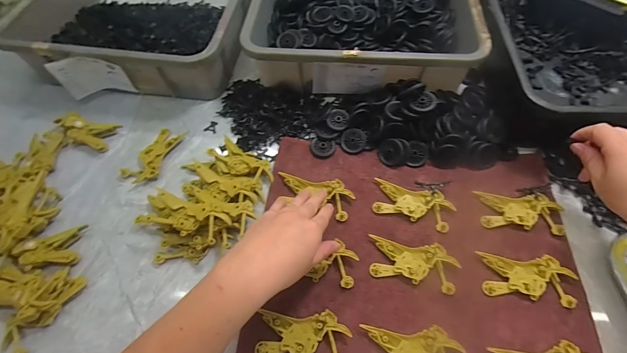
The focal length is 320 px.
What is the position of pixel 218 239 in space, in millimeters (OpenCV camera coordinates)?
(-122, 81, 408)

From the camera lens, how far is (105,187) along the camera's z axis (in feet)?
1.53

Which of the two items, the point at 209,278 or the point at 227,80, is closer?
the point at 209,278

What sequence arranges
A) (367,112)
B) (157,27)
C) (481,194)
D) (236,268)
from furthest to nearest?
(157,27) → (367,112) → (481,194) → (236,268)

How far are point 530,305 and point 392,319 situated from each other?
15.8 centimetres

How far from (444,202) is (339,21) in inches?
14.74

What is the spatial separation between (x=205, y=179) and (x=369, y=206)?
8.82 inches

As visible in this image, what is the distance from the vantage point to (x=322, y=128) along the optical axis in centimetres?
49.4

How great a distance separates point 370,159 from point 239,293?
27.6cm

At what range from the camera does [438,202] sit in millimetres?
418

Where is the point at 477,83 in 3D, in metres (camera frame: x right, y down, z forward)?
(0.285, -0.162, 0.544)

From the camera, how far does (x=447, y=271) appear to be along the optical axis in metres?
0.38

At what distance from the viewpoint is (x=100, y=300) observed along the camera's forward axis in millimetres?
394

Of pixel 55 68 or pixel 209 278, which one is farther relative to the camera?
pixel 55 68

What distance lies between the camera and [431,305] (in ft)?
1.20

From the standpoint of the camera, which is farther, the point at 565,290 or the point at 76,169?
the point at 76,169

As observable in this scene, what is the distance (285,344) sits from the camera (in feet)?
1.14

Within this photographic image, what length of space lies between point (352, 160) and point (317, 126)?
0.267 feet

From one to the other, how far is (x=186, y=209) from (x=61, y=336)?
0.653ft

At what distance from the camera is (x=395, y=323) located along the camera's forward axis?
0.36 meters

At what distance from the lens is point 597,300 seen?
0.37 meters

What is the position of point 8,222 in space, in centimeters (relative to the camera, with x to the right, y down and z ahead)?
(-38.1, 5.7, 40.3)

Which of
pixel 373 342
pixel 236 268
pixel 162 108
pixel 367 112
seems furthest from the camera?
pixel 162 108
